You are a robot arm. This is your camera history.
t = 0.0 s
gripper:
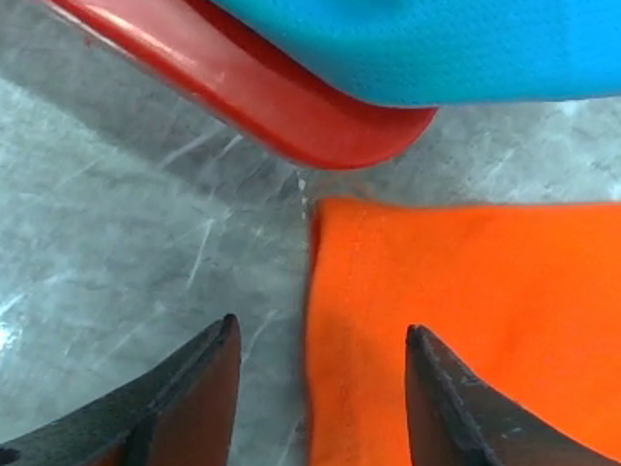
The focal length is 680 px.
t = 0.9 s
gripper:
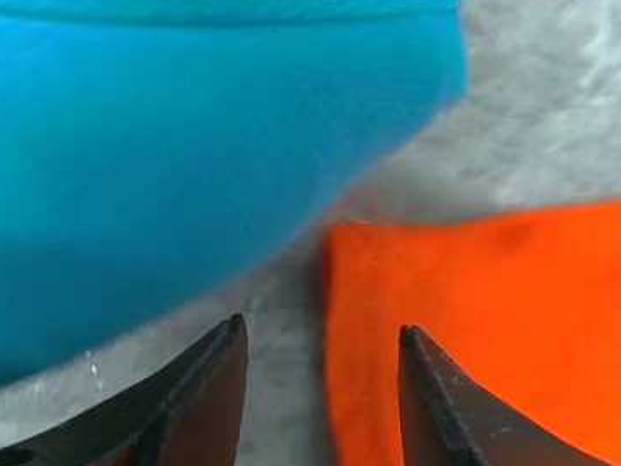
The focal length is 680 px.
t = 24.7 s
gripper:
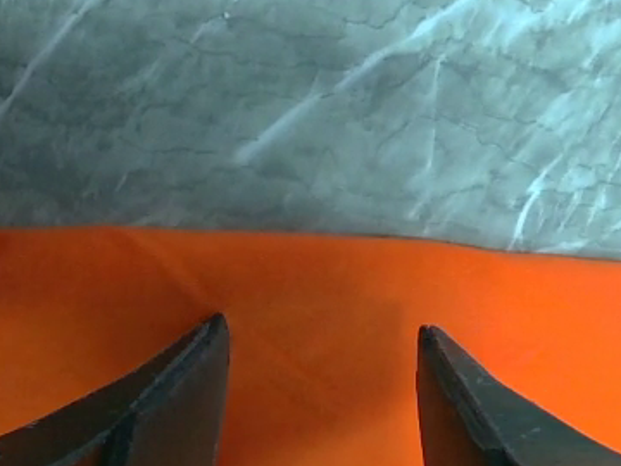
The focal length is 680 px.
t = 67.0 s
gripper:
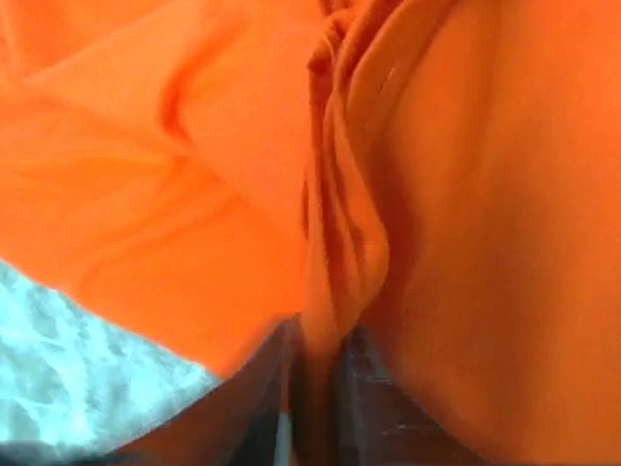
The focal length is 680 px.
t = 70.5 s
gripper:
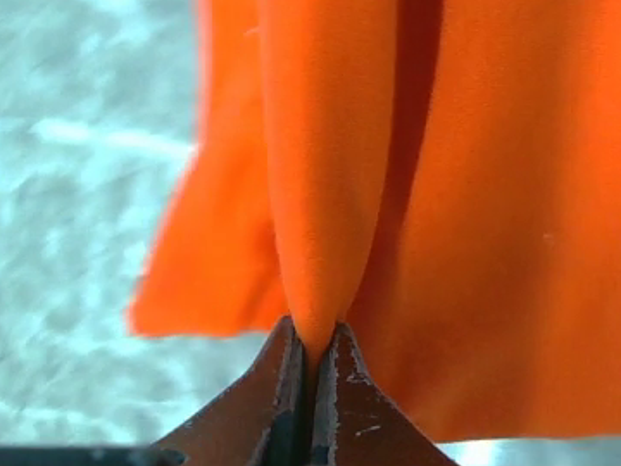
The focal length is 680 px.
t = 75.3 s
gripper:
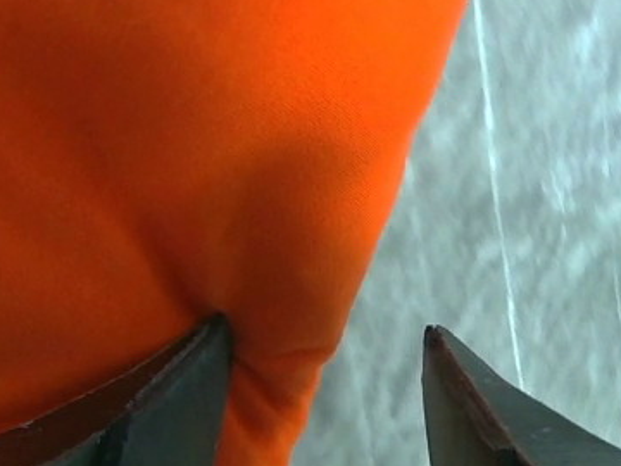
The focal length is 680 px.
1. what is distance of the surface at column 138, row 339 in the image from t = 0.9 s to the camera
Its depth is about 0.166 m.
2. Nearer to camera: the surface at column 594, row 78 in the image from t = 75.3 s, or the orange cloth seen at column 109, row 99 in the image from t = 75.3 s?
The orange cloth seen at column 109, row 99 in the image from t = 75.3 s, by the look of it.
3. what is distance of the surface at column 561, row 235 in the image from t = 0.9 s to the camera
Close to 0.185 m.
